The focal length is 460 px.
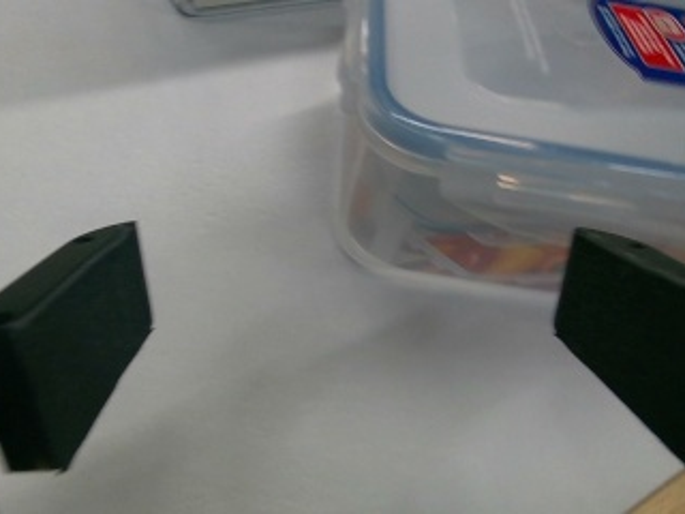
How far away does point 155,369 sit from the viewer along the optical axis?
129 mm

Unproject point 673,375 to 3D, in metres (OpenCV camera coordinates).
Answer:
(0.051, 0.018, 0.073)

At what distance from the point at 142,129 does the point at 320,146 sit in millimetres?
72

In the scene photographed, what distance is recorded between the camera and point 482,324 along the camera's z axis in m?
0.161

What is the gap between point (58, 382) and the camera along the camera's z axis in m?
0.066

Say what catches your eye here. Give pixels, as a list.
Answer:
- large container (555,140)

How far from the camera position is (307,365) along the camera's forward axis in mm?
140

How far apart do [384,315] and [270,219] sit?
0.054 m

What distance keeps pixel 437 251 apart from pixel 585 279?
0.070 m

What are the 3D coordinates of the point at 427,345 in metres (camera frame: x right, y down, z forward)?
(0.027, 0.029, 0.152)

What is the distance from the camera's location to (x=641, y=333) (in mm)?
79

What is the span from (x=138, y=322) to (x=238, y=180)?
9.8 cm

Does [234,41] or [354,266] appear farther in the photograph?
[234,41]

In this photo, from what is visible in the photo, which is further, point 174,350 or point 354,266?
point 354,266

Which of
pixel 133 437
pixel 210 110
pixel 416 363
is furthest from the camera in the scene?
pixel 210 110

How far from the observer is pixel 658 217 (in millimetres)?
130

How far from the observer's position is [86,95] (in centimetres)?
18.6

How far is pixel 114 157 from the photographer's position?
17.0 cm
